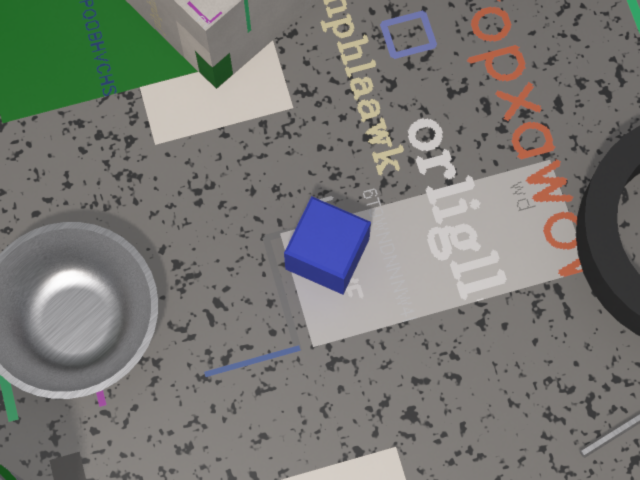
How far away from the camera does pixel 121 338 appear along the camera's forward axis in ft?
2.035

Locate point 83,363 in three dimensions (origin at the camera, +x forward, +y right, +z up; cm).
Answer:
(61.8, -10.3, -5.4)

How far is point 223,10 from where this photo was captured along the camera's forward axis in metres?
0.604

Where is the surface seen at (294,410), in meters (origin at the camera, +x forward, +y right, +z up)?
(0.616, -0.011, -0.074)

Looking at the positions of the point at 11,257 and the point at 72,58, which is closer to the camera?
the point at 11,257

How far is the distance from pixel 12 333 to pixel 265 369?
111 mm

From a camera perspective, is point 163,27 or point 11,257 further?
point 163,27

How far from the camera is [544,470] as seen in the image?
1.994 ft

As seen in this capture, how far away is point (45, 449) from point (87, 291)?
71 mm

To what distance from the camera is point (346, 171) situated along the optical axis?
0.649 m

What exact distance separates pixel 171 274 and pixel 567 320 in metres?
0.177

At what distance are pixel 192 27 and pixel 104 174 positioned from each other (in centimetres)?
8.3

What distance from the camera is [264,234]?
25.20 inches

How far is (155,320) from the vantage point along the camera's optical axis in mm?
602

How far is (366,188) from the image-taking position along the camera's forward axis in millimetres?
646

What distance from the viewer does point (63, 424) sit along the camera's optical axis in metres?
0.615
